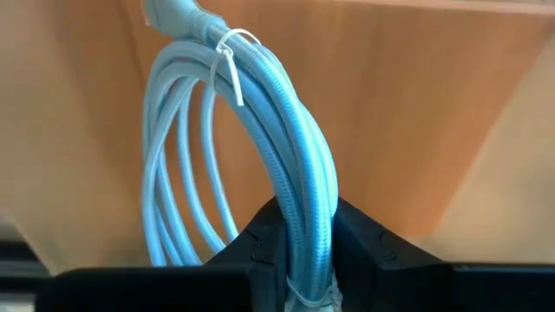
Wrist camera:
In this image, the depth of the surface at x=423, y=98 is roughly 16.1 cm.
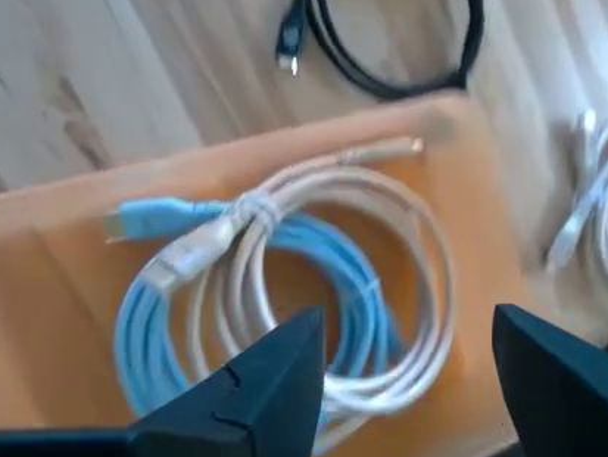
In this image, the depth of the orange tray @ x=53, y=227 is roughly 25.7 cm.
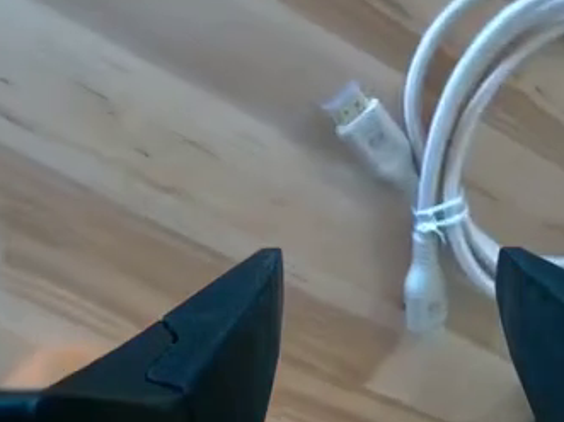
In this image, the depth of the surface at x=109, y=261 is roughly 24.8 cm.
